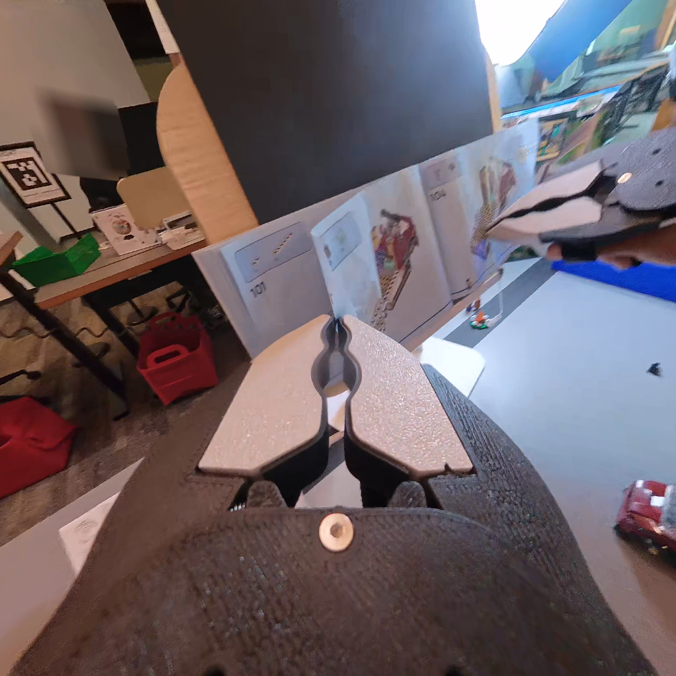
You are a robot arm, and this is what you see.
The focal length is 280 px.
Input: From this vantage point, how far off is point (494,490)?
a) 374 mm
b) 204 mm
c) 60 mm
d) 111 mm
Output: c) 60 mm
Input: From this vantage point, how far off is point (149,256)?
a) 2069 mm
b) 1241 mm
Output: b) 1241 mm
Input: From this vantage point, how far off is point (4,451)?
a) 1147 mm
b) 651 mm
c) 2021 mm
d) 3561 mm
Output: a) 1147 mm
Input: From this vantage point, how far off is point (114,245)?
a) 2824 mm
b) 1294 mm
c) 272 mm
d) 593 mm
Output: b) 1294 mm
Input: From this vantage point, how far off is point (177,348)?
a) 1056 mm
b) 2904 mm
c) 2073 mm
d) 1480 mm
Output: d) 1480 mm
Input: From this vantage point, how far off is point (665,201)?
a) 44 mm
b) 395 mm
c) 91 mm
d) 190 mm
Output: d) 190 mm
